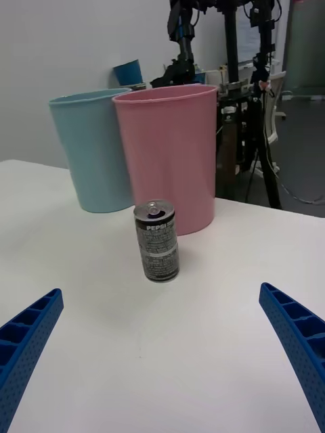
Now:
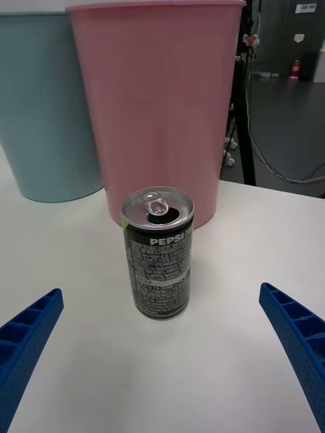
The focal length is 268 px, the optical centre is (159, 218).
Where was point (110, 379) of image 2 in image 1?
[123, 309]
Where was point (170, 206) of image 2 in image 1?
[161, 210]
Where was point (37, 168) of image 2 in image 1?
[91, 189]
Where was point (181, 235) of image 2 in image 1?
[164, 224]
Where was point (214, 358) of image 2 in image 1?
[186, 303]
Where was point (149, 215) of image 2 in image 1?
[148, 214]
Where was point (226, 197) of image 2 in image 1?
[224, 211]
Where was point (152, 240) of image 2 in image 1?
[147, 227]
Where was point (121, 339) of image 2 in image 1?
[133, 290]
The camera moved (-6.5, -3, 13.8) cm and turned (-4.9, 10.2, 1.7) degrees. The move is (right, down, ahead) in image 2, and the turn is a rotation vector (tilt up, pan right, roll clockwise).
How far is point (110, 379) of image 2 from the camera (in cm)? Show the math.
Same point in image 1: (123, 309)
Lens distortion: too large to triangulate
Depth ≈ 19.1 cm
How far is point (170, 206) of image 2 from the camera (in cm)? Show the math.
Same point in image 1: (161, 210)
Lens distortion: small
With the camera's turn undone = (161, 210) rotated by (4.9, -10.2, -1.7) degrees = (112, 187)
Shift in x = 112 − 170 = -58 px
Pixels from centre = 112 − 159 = -47 px
Depth = (focal length × move right − pixels from centre × move ahead) / shift = (268 × (-6.5) − (-47) × 13.8) / (-58) = (-1742 − (-648.6)) / (-58) = -1093.4 / (-58) = 18.9 cm
